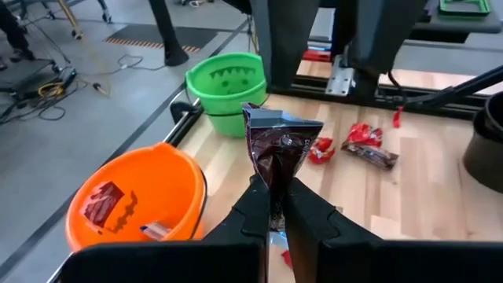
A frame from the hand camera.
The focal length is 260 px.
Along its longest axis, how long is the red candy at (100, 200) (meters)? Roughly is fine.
~0.06 meters

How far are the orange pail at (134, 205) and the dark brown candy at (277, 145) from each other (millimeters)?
~382 millimeters

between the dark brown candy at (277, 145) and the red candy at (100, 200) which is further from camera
the red candy

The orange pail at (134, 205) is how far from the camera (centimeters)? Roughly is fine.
~40 centimeters

